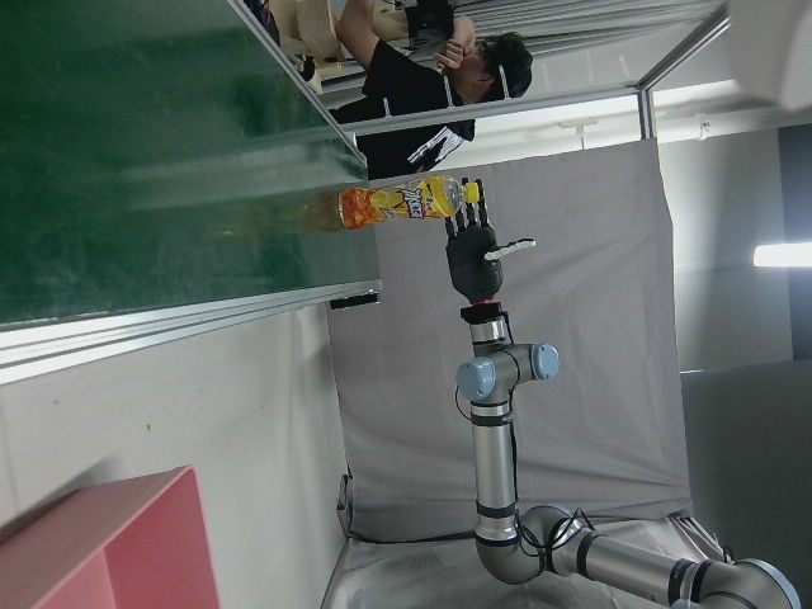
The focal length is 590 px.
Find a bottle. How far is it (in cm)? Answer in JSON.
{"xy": [433, 196], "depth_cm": 101.2}
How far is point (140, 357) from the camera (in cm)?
66.0
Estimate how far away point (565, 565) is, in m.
1.159
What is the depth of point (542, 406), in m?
1.585
